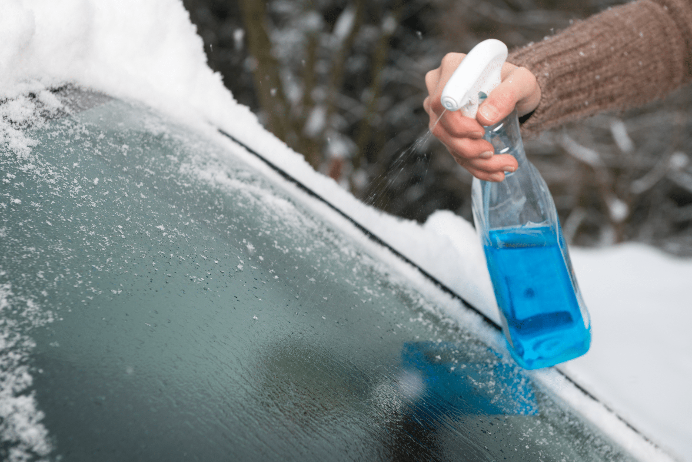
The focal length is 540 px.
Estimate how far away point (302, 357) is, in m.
0.338
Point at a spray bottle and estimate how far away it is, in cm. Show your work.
Pixel: (522, 232)
Endpoints: (472, 50), (555, 362)
Apparent size = √((555 − 472)² + (362 − 50)²) = 323 px
Real size ≈ 27.1 cm
Depth = focal length × real size / apparent size = 540 × 27.1 / 323 = 45.3 cm
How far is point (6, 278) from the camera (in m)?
0.289
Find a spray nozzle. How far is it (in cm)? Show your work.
Pixel: (475, 77)
Endpoints: (451, 110), (501, 41)
Apparent size = √((501 − 451)² + (110 − 41)²) = 85 px
Real size ≈ 6.5 cm
Depth = focal length × real size / apparent size = 540 × 6.5 / 85 = 41.3 cm
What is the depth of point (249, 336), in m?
0.329
